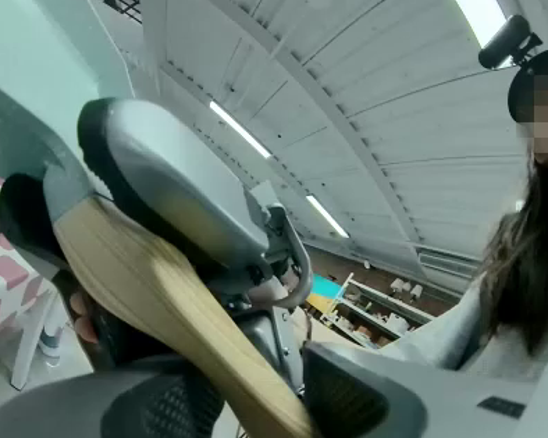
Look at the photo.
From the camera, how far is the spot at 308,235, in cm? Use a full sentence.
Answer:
The camera is separated from the spot at 308,235 by 540.1 cm.
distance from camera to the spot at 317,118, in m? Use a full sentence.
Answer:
Relative to the camera, the spot at 317,118 sits at a depth of 2.571 m.
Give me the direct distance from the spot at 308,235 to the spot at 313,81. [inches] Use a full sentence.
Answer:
The estimated distance from the spot at 313,81 to the spot at 308,235 is 151.9 in.
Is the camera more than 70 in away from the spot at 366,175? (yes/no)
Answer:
yes
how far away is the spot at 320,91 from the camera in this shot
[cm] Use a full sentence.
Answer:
The camera is separated from the spot at 320,91 by 213.5 cm.
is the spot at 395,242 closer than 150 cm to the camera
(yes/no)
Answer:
no
